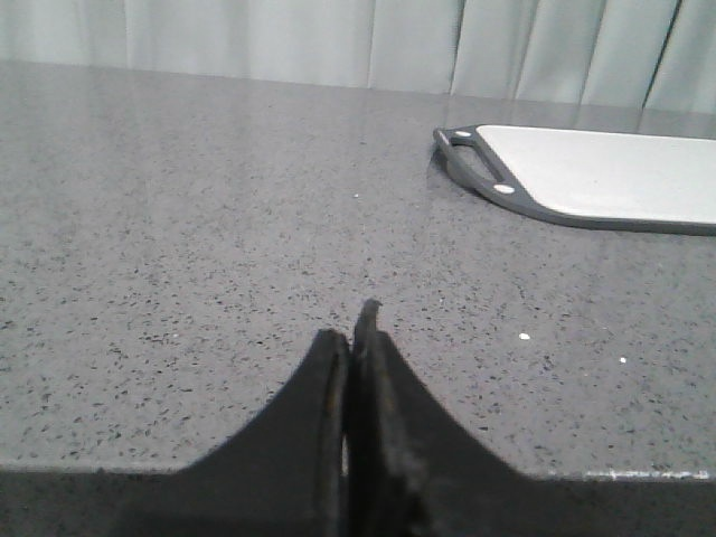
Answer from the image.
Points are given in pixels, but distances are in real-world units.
The distance from the spot at pixel (476, 337) to the spot at pixel (168, 153) is 30.2 cm.
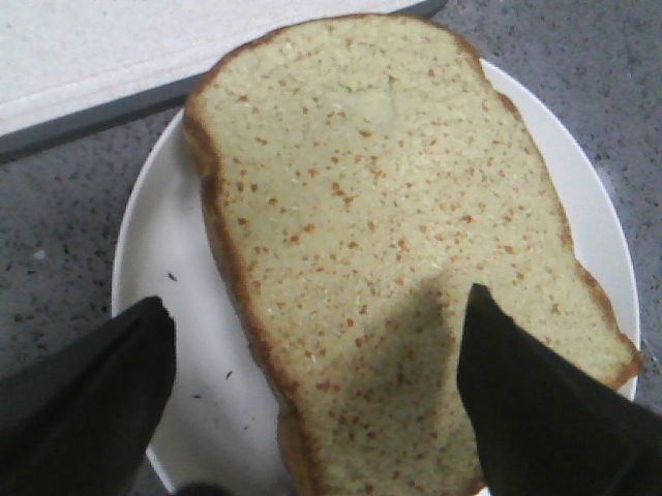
The distance from the spot at pixel (274, 457) to the spot at pixel (419, 412) is 4.8 cm.
